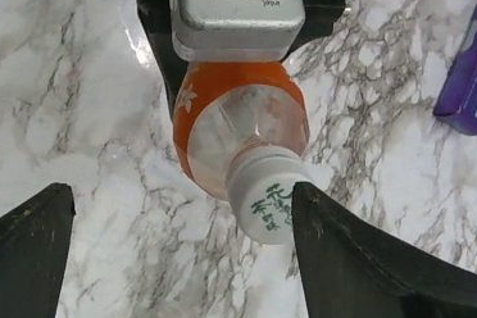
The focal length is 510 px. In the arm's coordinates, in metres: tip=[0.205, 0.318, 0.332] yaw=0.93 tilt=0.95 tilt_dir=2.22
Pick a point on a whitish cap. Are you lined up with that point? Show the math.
Whitish cap: pixel (268, 205)
Spot straight below the gripper: (62, 162)
Offset right in the image ≈ 0.035 m
Offset up in the image ≈ -0.005 m
Image right, in the arm's axes = (cos(yaw), sin(yaw)) = (cos(0.93), sin(0.93)) = (0.598, 0.802)
Image up, in the arm's axes = (-sin(yaw), cos(yaw)) = (-0.802, 0.598)
Move = offset right × image right + offset up × image up = 0.035 × (0.598, 0.802) + (-0.005) × (-0.802, 0.598) = (0.025, 0.025) m
Target = tip + move = (0.205, 0.318) + (0.025, 0.025) = (0.230, 0.343) m
Distance to move = √(0.025² + 0.025²) = 0.035 m
Lined up (within 0.02 m)? 0.035 ≥ 0.02, so no
